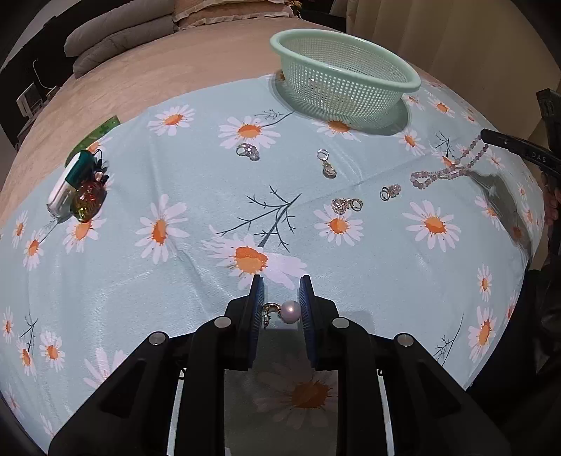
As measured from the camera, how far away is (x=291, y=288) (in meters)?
0.14

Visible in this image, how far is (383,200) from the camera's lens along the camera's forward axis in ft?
0.60

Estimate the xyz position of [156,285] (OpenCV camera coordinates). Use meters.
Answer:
(-0.086, 0.040, 0.129)

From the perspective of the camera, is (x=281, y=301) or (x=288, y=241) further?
(x=288, y=241)

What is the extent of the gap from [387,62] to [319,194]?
0.935 ft

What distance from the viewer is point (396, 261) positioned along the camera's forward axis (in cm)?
15.3

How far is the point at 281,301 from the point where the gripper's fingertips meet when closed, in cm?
1.1

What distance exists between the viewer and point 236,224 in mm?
154

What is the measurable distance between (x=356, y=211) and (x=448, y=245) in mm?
103

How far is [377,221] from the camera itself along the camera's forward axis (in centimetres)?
17.0

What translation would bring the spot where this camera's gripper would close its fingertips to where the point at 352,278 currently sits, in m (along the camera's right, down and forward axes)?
(0.051, 0.001, 0.013)

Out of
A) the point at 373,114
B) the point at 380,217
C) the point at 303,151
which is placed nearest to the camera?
the point at 380,217

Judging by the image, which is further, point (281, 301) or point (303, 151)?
point (303, 151)

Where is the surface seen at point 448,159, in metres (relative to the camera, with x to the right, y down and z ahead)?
(0.243, -0.100, 0.231)

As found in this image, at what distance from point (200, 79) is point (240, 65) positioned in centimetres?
8.7

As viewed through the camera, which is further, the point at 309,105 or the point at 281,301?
the point at 309,105

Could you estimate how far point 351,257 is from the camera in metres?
0.15

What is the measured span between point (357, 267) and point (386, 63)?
0.33 m

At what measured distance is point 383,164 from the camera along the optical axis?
20.4cm

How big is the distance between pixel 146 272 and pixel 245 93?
242 mm

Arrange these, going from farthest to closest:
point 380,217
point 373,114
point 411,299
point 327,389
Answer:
point 373,114, point 380,217, point 411,299, point 327,389

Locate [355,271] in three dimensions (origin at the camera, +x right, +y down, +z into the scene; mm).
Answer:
(54, 31, 146)

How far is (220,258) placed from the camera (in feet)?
0.46

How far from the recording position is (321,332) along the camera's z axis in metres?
0.07

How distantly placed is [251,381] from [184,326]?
54mm

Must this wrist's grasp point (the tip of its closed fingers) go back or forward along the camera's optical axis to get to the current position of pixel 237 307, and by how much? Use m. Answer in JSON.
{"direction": "back", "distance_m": 0.042}

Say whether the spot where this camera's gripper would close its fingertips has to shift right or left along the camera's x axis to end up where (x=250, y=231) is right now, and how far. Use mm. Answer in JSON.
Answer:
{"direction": "left", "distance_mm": 21}
